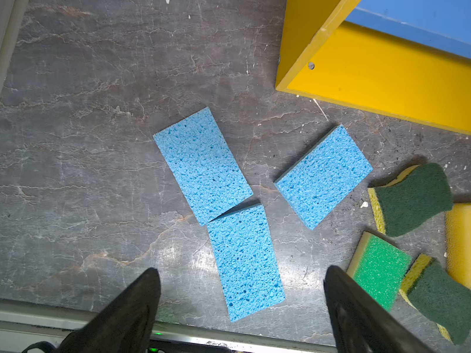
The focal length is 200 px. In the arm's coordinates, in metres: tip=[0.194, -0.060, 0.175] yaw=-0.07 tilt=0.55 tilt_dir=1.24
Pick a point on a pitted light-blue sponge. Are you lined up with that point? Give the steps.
Pitted light-blue sponge: at (238, 232)
Spot straight below the gripper: (223, 220)
Offset right in the image: about 0.018 m
Offset up in the image: about -0.015 m
Image right, in the arm's axes = (cos(yaw), sin(yaw)) = (cos(-0.07), sin(-0.07)) = (0.998, -0.070)
Image up, in the arm's axes = (-sin(yaw), cos(yaw)) = (0.070, 0.998)
Move = offset right * image right + offset up * image up = 0.018 * (0.998, -0.070) + (-0.015) * (0.070, 0.998) = (0.017, -0.016) m
New position = tip + move = (0.194, -0.060) + (0.017, -0.016) = (0.211, -0.076) m
Distance to move = sqrt(0.017^2 + (-0.016)^2) = 0.023 m
Lined up (within 0.02 m)? 0.023 >= 0.02, so no
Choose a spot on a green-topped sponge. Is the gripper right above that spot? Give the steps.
Green-topped sponge: at (415, 196)
Spot straight below the gripper: (223, 220)
Offset right in the image: about 0.265 m
Offset up in the image: about 0.025 m
Image right, in the arm's axes = (cos(yaw), sin(yaw)) = (cos(-0.07), sin(-0.07)) = (0.998, -0.070)
Image up, in the arm's axes = (-sin(yaw), cos(yaw)) = (0.070, 0.998)
Move = offset right * image right + offset up * image up = 0.265 * (0.998, -0.070) + 0.025 * (0.070, 0.998) = (0.266, 0.006) m
New position = tip + move = (0.194, -0.060) + (0.266, 0.006) = (0.460, -0.054) m
Distance to move = sqrt(0.266^2 + 0.006^2) = 0.266 m
Lined up (within 0.02 m)? 0.266 >= 0.02, so no
